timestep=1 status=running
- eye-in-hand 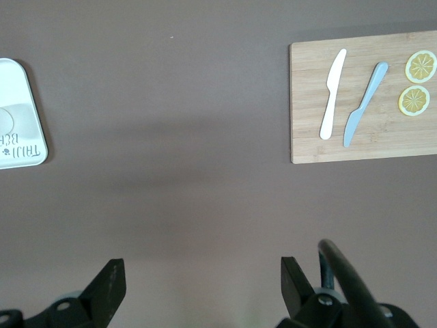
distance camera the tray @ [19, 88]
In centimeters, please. Approximately 54.0 cm.
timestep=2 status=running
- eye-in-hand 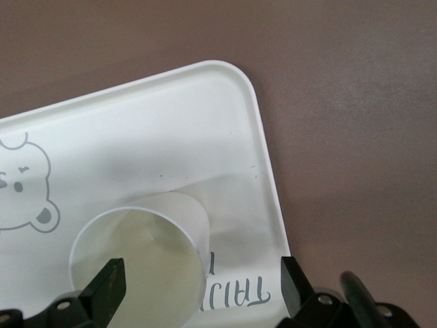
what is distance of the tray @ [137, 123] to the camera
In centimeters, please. Approximately 21.6 cm.
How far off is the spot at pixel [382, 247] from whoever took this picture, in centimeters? Approximately 20.9 cm.
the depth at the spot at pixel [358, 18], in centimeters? Approximately 19.3 cm.
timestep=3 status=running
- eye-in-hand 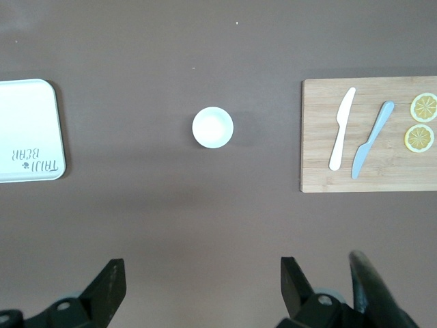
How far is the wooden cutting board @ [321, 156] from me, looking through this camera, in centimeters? Approximately 56.0 cm.
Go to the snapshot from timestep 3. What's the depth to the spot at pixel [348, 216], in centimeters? Approximately 58.8 cm.
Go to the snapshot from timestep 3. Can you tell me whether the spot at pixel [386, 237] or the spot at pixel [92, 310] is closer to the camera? The spot at pixel [92, 310].
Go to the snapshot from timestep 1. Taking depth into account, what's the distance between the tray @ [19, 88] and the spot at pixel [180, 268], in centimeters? Approximately 52.4 cm.
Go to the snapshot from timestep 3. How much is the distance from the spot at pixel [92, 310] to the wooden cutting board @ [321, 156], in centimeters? Approximately 52.8 cm.
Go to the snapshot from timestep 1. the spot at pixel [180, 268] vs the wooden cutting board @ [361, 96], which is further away The spot at pixel [180, 268].
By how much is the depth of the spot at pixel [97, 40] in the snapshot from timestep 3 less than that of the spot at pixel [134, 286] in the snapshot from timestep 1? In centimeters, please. 9.8 cm.
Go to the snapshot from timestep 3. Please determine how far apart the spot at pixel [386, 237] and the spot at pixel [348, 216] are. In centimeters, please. Approximately 10.3 cm.
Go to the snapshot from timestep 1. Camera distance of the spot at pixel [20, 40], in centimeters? Approximately 51.9 cm.
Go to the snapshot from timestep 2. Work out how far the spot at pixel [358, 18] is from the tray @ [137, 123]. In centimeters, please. Approximately 18.6 cm.
